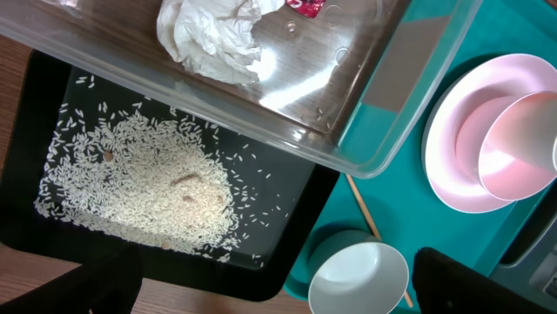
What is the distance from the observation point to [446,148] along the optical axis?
0.320 metres

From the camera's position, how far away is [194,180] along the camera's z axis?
11.44 inches

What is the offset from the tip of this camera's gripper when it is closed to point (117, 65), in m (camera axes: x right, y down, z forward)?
(-0.102, -0.092, 0.081)

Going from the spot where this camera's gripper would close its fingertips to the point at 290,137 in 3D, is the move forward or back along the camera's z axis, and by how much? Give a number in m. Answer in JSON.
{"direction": "forward", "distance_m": 0.126}

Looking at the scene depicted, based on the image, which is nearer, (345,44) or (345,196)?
(345,44)

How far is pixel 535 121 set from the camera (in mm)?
259

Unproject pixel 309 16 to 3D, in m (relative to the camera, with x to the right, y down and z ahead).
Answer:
(0.027, -0.129, 0.257)

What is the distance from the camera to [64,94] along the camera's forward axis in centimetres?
24.7

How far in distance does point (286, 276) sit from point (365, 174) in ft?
0.528

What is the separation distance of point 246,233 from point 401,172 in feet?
0.641

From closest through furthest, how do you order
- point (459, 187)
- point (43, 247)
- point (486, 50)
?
1. point (43, 247)
2. point (486, 50)
3. point (459, 187)

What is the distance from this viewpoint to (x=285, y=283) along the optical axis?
12.23 inches

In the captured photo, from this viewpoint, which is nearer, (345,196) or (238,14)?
(238,14)

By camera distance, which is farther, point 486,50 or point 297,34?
point 486,50

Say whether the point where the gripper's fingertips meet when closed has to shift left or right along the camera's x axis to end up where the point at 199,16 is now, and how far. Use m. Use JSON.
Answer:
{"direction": "left", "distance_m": 0.055}

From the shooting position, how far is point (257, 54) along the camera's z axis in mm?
235

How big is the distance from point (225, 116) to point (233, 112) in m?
0.033

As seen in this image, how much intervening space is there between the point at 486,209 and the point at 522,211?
7.8 cm

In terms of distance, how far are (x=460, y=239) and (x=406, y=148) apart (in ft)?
0.562

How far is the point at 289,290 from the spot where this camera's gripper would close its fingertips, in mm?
276

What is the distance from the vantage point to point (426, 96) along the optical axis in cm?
20.8

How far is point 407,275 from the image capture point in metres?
0.318

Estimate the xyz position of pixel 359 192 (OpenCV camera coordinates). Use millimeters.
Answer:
(93, 40, 331)

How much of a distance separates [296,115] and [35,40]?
0.676 feet

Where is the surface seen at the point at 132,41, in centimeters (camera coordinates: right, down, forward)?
(-12.9, -10.2, 24.5)

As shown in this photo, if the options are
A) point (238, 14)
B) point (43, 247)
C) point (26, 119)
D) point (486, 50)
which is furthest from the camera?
point (486, 50)

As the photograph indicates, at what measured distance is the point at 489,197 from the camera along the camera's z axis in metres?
0.354
